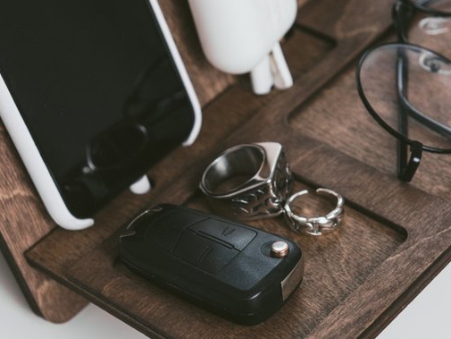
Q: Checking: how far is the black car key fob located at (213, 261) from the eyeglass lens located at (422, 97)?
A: About 12.0 cm.
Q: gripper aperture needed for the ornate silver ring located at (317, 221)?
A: About 1.9 cm.
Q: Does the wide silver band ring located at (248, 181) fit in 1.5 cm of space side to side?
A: No.
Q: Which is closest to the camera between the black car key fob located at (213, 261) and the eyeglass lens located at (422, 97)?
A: The black car key fob.
